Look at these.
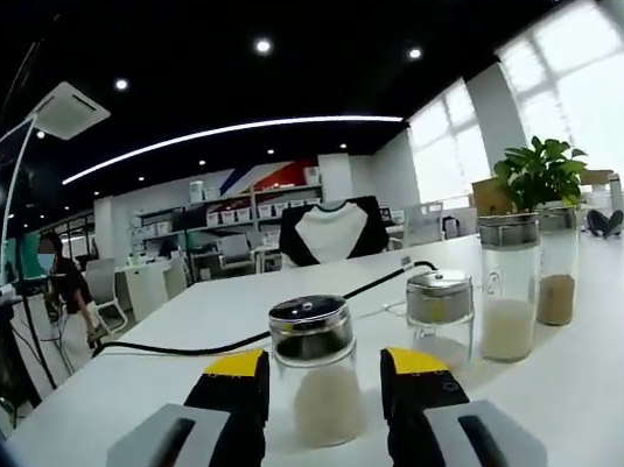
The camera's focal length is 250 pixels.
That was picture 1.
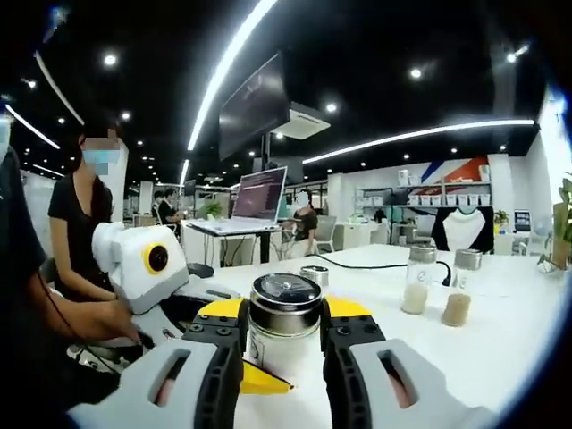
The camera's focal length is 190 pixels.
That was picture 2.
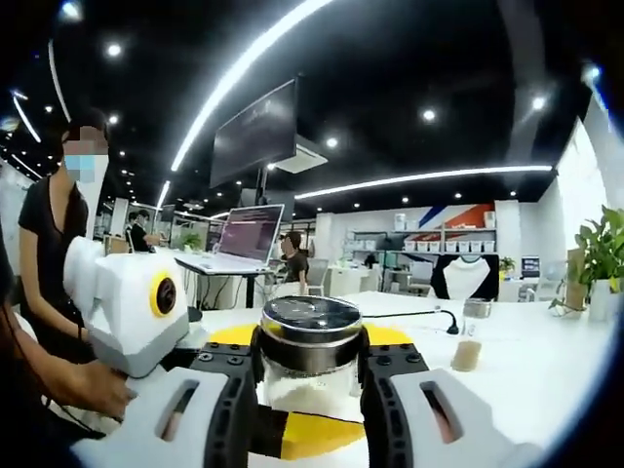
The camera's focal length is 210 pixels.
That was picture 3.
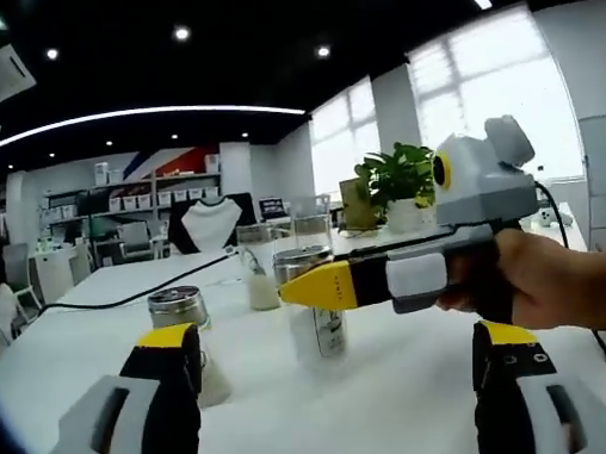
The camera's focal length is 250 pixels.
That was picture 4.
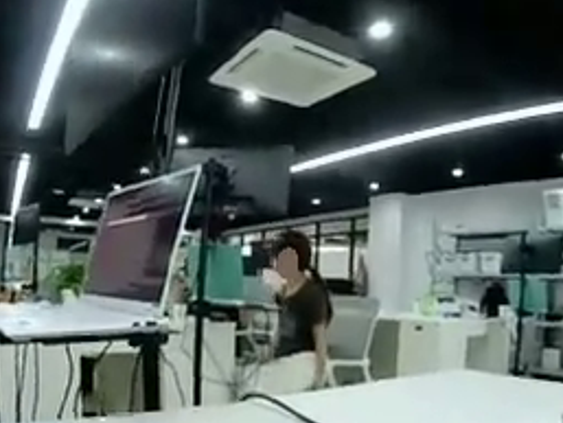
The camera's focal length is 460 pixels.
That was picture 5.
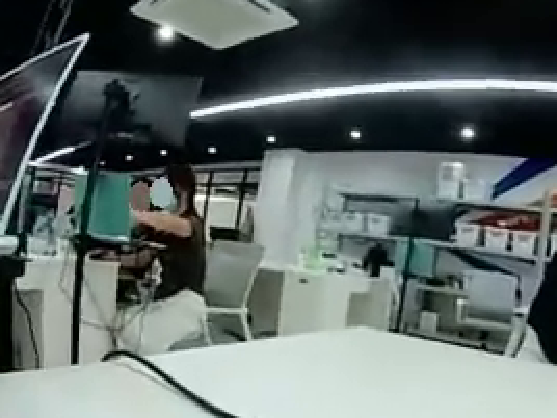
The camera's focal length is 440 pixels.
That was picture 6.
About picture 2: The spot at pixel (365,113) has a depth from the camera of 3.11 metres.
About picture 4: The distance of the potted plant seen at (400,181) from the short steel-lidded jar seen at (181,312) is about 0.92 metres.
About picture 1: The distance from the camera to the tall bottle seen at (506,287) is 0.14 metres.
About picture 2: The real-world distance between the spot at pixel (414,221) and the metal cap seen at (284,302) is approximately 5.53 metres.
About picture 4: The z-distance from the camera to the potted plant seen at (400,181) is 0.91 metres.
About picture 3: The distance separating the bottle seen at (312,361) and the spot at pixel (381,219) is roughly 6.01 metres.
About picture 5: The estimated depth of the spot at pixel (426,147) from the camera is 5.53 metres.
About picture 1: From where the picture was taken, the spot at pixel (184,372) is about 0.21 metres away.
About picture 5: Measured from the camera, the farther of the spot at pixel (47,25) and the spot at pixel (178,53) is the spot at pixel (47,25).
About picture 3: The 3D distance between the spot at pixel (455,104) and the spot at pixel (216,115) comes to 3.54 metres.
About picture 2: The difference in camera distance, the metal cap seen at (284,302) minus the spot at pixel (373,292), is -0.28 metres.
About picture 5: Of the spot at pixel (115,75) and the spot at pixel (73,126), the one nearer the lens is the spot at pixel (115,75).
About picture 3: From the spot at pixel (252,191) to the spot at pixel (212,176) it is 1.20 metres.
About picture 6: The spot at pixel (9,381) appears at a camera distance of 0.34 metres.
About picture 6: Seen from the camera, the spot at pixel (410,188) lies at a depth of 5.46 metres.
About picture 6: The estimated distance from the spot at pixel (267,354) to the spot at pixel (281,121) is 5.67 metres.
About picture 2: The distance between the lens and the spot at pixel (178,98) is 2.54 metres.
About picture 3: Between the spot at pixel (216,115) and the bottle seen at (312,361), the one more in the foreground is the bottle seen at (312,361).
